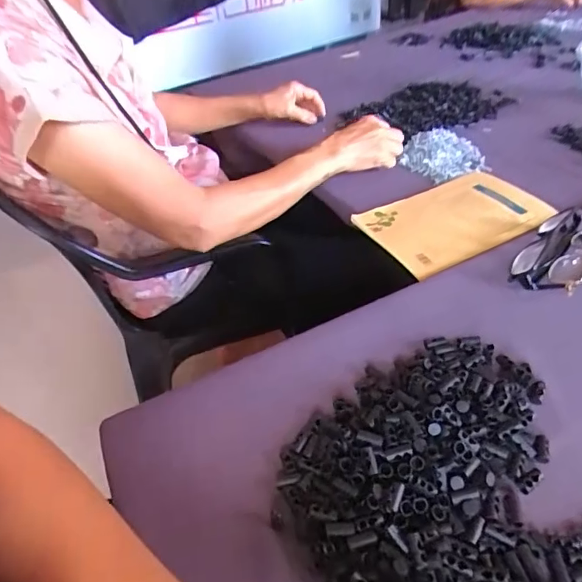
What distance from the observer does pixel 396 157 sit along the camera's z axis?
0.718 metres

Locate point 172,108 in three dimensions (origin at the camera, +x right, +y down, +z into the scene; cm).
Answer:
(-22.8, -35.1, 90.7)

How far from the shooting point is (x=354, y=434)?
33.8 centimetres

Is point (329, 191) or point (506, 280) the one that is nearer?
point (506, 280)

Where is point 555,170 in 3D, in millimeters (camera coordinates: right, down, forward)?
(378, -173, 673)

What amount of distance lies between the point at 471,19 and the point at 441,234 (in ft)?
4.202

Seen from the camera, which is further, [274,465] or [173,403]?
[173,403]

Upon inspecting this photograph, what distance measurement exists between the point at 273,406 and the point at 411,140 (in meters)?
0.546

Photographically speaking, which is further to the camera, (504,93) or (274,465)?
(504,93)

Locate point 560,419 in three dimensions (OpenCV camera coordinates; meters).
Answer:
(0.205, 0.098, 0.358)

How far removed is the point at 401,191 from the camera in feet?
2.282

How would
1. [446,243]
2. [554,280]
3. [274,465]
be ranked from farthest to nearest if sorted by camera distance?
[446,243]
[554,280]
[274,465]

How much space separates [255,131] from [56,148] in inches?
18.28

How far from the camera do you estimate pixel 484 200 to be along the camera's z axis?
0.595m

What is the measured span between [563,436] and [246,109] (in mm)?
719

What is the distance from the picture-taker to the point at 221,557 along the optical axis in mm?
301

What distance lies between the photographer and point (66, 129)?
0.481 metres

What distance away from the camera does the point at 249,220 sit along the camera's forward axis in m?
0.592

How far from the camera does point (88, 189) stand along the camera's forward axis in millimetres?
534

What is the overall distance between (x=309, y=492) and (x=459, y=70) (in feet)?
3.545

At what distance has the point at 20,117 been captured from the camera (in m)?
0.463

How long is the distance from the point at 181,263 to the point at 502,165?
49.2 centimetres

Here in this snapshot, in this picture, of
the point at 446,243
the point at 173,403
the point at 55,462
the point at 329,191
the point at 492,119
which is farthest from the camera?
the point at 492,119
